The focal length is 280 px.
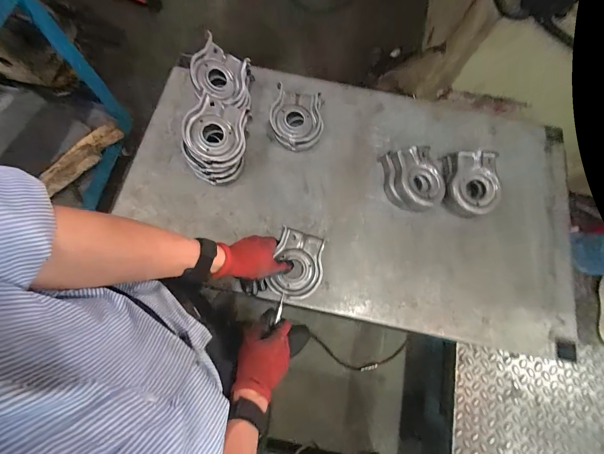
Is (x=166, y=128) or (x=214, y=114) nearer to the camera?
(x=214, y=114)

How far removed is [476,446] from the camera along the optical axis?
0.849 m

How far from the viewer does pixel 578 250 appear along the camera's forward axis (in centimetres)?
88.4

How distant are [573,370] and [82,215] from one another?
4.430 feet

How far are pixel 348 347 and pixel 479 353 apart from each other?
497 millimetres

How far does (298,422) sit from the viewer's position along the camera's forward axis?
1.105m

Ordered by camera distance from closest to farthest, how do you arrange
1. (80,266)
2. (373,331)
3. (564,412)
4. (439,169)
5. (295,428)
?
(80,266) < (439,169) < (564,412) < (295,428) < (373,331)

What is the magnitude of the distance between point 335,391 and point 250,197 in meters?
0.966

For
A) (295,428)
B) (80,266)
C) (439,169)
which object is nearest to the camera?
(80,266)

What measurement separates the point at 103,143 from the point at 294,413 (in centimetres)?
131.6

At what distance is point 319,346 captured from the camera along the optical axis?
4.019 ft

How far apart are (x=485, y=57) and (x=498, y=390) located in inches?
37.16

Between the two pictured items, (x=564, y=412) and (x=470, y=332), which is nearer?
(x=470, y=332)

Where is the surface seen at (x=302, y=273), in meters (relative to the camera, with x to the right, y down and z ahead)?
(0.001, 0.086, 0.522)

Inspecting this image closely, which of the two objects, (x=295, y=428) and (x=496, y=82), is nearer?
(x=496, y=82)

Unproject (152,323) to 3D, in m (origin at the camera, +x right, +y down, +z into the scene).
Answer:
(-0.155, 0.100, 0.295)

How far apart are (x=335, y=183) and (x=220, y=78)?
32.5cm

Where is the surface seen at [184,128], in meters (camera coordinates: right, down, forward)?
(-0.206, -0.173, 0.497)

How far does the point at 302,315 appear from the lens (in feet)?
4.169

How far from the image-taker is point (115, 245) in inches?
11.66

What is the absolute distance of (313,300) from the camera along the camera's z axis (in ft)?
1.713

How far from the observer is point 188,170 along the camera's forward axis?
584mm

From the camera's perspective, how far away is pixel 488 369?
91.1 cm
